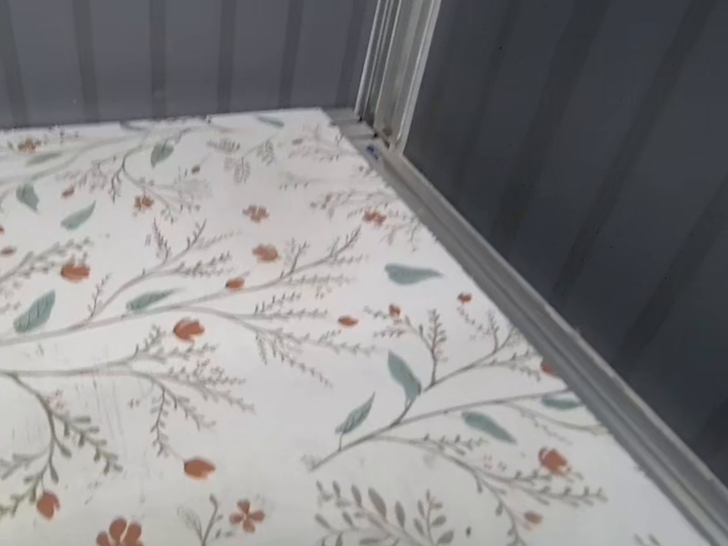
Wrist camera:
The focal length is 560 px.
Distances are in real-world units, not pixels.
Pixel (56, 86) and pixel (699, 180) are 16 inches apart.
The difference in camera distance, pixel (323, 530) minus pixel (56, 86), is -8 inches.
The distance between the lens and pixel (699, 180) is 13 inches.
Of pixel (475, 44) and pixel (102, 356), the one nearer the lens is pixel (102, 356).
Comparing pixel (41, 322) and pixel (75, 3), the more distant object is pixel (75, 3).
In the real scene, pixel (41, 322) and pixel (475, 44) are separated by 14 inches, point to point.
